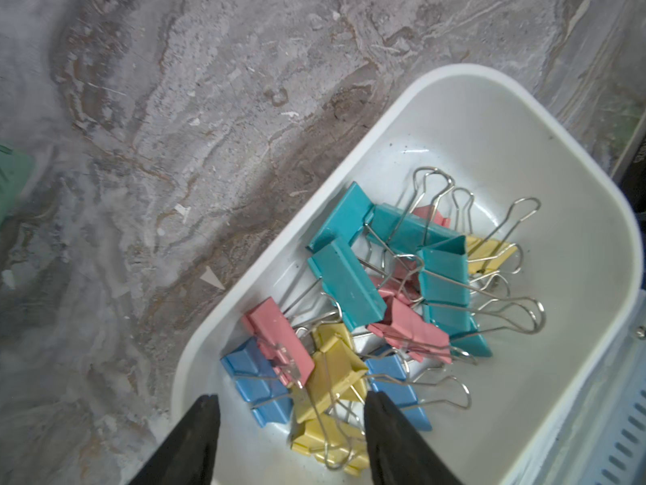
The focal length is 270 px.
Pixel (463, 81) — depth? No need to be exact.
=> ~0.15 m.
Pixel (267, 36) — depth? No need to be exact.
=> ~0.20 m.
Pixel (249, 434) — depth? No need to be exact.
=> ~0.16 m.
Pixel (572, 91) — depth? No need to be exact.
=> ~0.25 m.
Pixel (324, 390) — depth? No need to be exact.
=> ~0.17 m.
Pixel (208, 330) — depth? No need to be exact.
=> ~0.11 m.
